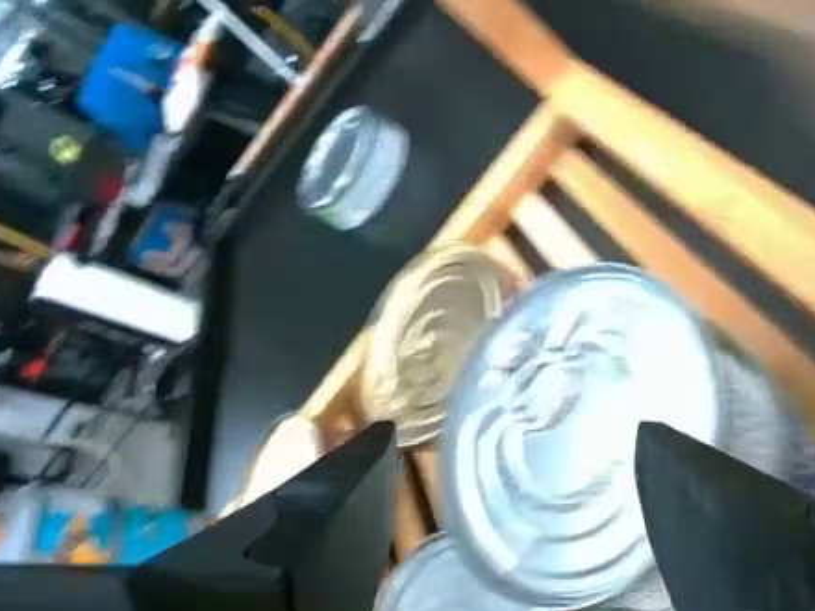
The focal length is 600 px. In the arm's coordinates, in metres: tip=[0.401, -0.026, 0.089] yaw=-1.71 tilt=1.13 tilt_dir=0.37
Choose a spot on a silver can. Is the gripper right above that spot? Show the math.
Silver can: pixel (584, 436)
Where the gripper would land: (620, 481)
Gap right in the picture: about -0.008 m
Gap up in the picture: about 0.013 m
Picture right, in the arm's axes = (cos(yaw), sin(yaw)) = (cos(-1.71), sin(-1.71)) = (-0.139, -0.990)
Picture up, in the arm's axes = (-sin(yaw), cos(yaw)) = (0.990, -0.139)
Move = gap right * picture right + gap up * picture up = -0.008 * (-0.139, -0.990) + 0.013 * (0.990, -0.139) = (0.014, 0.006) m
New position = tip + move = (0.401, -0.026) + (0.014, 0.006) = (0.415, -0.020) m
Distance to move = sqrt(0.014^2 + 0.006^2) = 0.015 m
Lined up (within 0.02 m)? 0.015 < 0.02, so yes
